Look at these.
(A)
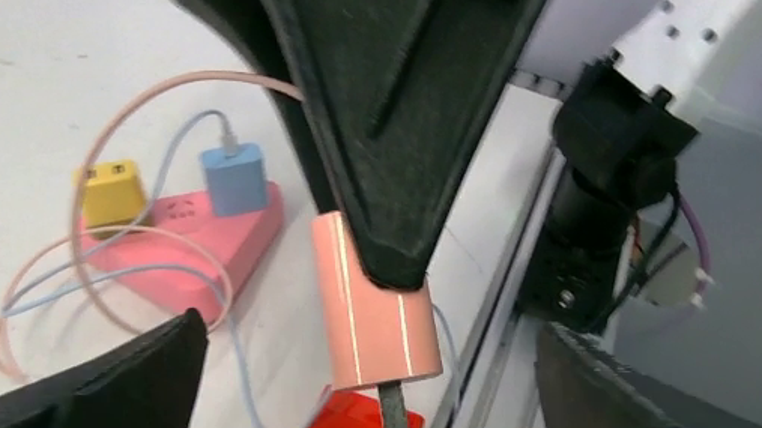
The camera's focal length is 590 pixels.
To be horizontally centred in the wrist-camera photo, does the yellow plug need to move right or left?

right

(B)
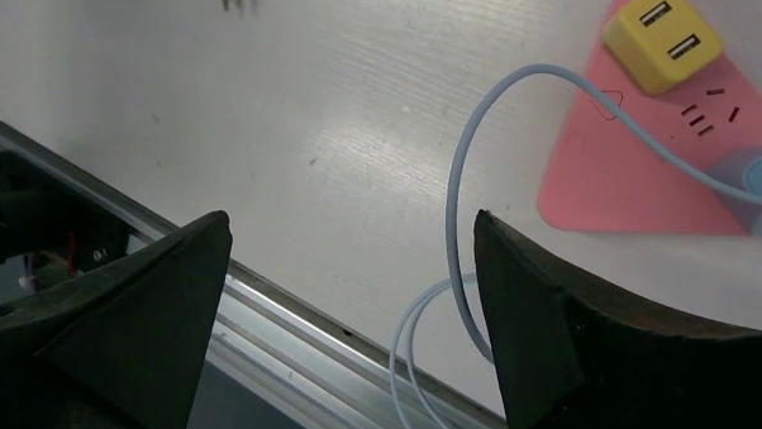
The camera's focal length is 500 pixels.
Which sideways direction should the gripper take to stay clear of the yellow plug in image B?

left

